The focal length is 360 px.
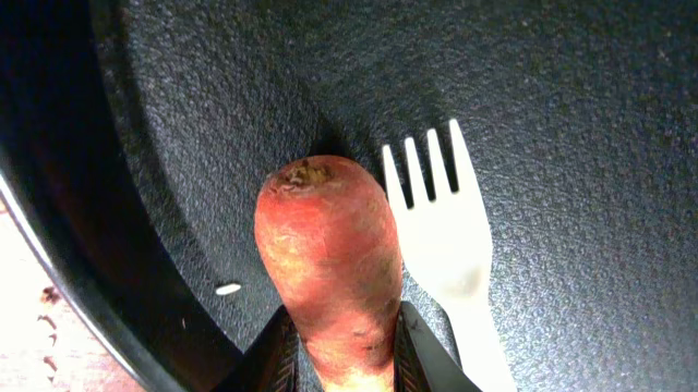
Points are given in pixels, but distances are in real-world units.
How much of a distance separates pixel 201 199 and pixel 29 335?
7.8 centimetres

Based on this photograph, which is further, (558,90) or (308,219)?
(558,90)

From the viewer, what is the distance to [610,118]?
95mm

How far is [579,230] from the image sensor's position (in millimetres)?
109

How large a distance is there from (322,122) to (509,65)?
49 millimetres

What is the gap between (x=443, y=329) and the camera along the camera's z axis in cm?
11.4

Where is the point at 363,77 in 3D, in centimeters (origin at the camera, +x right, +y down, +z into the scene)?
(0.3, -2.9, 8.6)

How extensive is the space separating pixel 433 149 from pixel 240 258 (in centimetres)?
6.3

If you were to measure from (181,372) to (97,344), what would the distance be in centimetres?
3.7

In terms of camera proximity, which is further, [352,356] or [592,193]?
[592,193]

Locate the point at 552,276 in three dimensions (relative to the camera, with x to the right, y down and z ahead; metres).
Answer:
(0.066, 0.026, 0.115)

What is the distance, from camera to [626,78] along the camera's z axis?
0.091 metres

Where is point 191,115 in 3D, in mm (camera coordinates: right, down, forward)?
(-39, -20, 86)

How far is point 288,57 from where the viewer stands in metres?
0.082

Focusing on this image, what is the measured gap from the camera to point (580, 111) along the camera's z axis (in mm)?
93

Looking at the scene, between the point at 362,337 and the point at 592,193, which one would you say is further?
the point at 592,193

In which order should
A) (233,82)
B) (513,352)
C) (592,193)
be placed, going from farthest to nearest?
(513,352) → (592,193) → (233,82)

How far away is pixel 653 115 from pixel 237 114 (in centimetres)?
11.1

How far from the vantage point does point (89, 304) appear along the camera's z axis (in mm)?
85

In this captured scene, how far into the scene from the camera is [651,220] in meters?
0.108

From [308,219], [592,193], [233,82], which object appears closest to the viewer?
[308,219]

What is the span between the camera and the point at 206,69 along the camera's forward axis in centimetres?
8.2

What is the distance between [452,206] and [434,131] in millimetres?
22

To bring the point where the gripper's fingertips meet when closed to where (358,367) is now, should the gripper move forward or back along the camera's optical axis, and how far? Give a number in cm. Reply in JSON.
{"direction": "back", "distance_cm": 1.8}

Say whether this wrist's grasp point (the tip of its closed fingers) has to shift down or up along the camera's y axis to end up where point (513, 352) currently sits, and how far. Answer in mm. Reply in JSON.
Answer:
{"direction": "down", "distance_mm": 21}

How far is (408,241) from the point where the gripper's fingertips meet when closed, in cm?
2.8

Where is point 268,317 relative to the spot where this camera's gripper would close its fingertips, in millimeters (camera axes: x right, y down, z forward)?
(-25, 5, 17)
